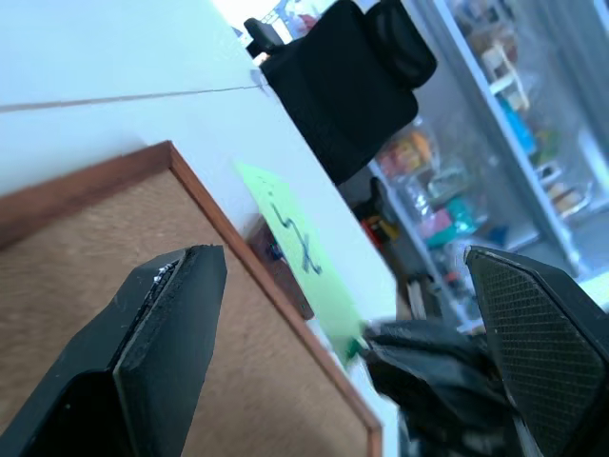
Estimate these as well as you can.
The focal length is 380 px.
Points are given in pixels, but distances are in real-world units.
* **Distance (pixel (311, 429), pixel (43, 183)):** 22 centimeters.
* **Distance (pixel (33, 333), pixel (96, 196)):** 8 centimeters.
* **Distance (pixel (33, 238), pixel (147, 128)):** 14 centimeters.
* **closest between pixel (96, 196) and pixel (294, 375):** Pixel (96, 196).
* **pixel (147, 128) or pixel (43, 183) in front:** Pixel (43, 183).
* **pixel (33, 333) z distance from camera:** 14 centimeters.
* **shallower of pixel (311, 429) and pixel (33, 238):** Pixel (33, 238).
